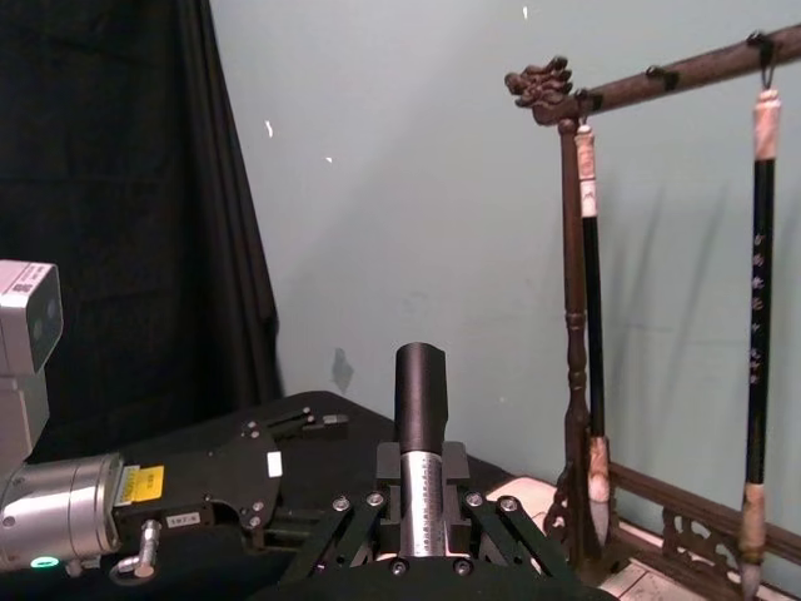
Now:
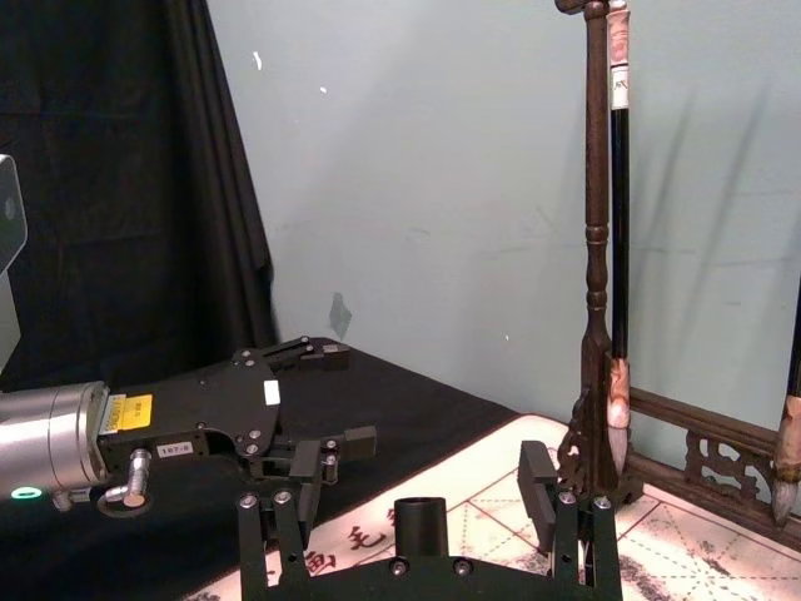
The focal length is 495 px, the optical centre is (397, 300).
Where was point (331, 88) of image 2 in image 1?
[336, 159]
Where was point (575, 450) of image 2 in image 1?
[560, 521]
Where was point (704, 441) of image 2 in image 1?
[678, 518]
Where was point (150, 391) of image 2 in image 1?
[162, 462]
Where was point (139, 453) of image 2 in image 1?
[150, 524]
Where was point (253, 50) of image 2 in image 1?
[265, 119]
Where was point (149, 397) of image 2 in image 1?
[161, 468]
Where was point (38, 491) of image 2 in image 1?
[55, 560]
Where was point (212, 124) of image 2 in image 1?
[224, 186]
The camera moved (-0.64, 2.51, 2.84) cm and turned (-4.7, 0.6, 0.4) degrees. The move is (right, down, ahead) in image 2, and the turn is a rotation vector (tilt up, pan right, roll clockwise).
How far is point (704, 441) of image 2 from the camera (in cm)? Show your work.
Match in image 1: (678, 518)
Lens distortion: small
Corrected for the turn = (678, 518) rotated by (4.7, -0.6, -0.4) degrees = (664, 468)
Parallax in x = 664 - 704 = -40 px
Pixels from centre = 664 - 397 = 267 px
Depth = (focal length * move right - pixels from centre * move ahead) / parallax = (495 * (-0.64) - 267 * 2.84) / (-40) = (-316.8 - 758.28) / (-40) = -1075.08 / (-40) = 26.9 cm
